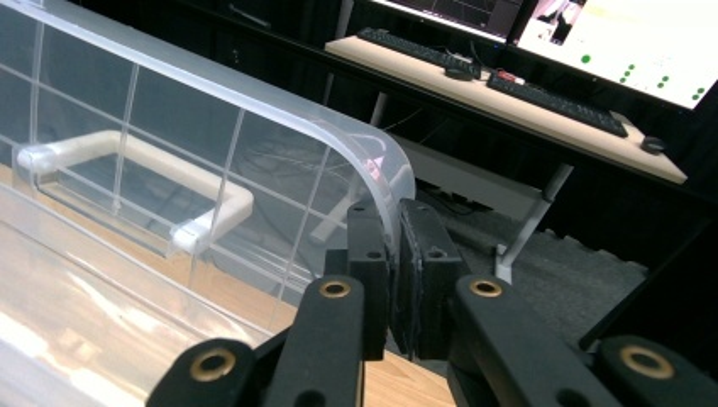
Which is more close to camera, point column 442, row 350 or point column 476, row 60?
point column 442, row 350
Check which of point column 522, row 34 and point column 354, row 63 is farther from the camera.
point column 522, row 34
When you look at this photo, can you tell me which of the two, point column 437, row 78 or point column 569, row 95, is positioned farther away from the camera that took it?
point column 569, row 95
